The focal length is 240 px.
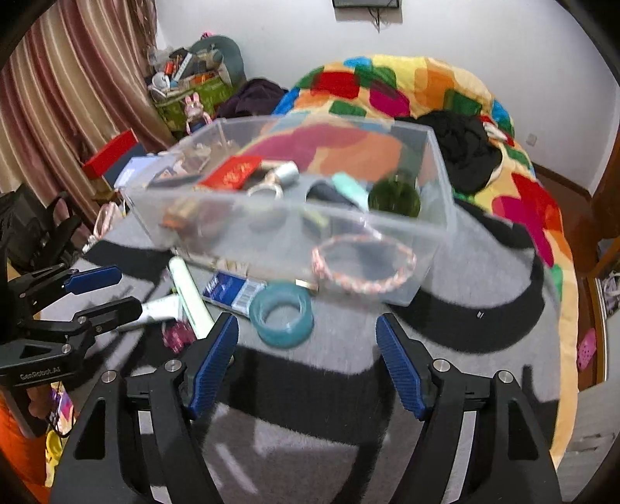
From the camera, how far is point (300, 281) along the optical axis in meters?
0.167

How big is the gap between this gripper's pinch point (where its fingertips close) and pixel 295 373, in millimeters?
33

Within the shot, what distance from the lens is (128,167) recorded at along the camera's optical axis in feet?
2.370

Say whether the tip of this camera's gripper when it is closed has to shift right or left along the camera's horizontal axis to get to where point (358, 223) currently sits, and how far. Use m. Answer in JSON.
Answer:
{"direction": "right", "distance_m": 0.025}

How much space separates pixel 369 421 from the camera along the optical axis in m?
0.107

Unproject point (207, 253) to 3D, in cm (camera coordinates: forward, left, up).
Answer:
(19.3, 8.2, 0.4)

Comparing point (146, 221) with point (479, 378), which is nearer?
point (479, 378)

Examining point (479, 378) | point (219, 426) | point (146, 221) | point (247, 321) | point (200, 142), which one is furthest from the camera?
point (200, 142)

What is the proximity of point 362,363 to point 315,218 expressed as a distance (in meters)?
0.089

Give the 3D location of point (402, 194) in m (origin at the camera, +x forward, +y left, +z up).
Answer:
(0.161, -0.072, 0.046)

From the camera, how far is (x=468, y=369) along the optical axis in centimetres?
11.6

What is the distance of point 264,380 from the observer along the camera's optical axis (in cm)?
12.9

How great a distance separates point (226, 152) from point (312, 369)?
0.284m

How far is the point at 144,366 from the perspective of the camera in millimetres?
136

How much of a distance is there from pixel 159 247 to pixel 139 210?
0.164ft

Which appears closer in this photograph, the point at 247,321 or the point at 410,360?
the point at 410,360

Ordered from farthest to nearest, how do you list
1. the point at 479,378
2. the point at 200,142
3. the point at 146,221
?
1. the point at 200,142
2. the point at 146,221
3. the point at 479,378

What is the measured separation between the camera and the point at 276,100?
78.9cm

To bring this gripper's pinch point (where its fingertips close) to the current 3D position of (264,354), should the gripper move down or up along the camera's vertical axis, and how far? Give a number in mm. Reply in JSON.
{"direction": "down", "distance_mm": 25}

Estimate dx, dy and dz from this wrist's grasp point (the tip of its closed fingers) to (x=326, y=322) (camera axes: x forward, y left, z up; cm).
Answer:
(2.4, -1.4, -0.6)

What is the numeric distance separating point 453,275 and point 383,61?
0.809 meters

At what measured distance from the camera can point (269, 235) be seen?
14.5cm

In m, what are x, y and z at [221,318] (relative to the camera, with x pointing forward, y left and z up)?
(0.107, 0.039, -0.029)

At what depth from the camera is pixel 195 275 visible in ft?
0.628

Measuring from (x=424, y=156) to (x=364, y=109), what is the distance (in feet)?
1.713

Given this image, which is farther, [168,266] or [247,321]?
[168,266]

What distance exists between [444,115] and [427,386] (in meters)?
0.705
